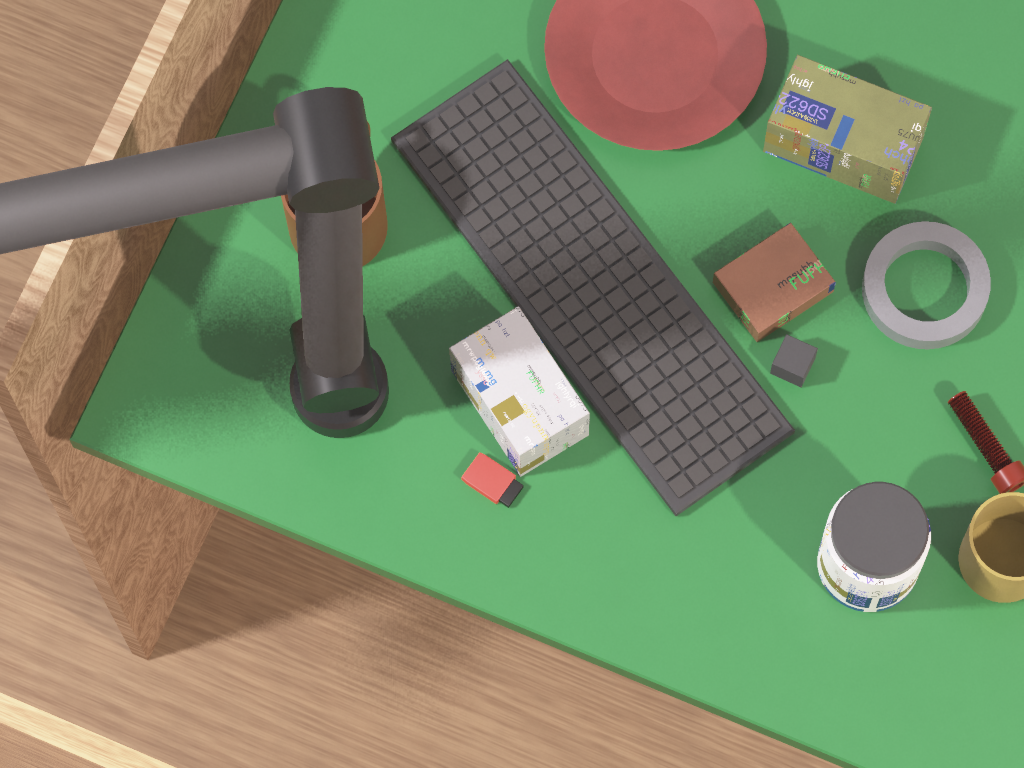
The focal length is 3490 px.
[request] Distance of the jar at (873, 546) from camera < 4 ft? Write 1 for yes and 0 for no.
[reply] 0
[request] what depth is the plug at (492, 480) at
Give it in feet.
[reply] 10.0 ft.
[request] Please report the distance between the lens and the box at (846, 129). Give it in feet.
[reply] 10.1 ft.
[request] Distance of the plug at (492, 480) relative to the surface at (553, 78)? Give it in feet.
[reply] 1.2 ft.
